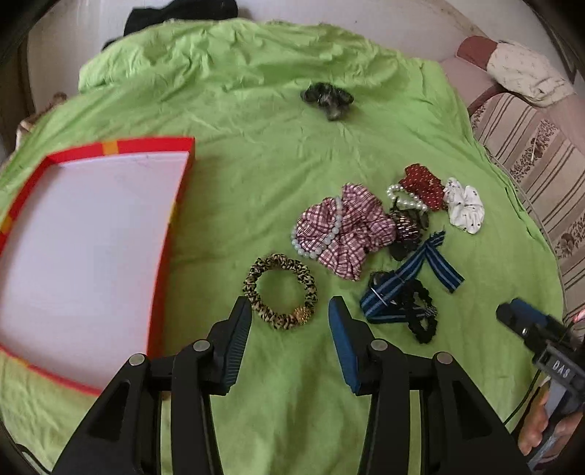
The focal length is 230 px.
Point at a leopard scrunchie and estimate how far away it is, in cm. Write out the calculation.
Position in the image: (277, 261)
Opposite edges: (250, 269), (313, 313)
Apparent size = √((313 − 250)² + (313 − 269)²) = 77 px
Real size ≈ 5.6 cm
Depth = focal length × real size ÷ apparent size = 230 × 5.6 ÷ 77 = 16.7 cm
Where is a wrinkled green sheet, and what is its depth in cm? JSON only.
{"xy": [226, 84], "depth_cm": 37.4}
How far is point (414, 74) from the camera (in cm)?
40.6
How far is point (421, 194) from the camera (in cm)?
27.1
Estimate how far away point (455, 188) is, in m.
0.252
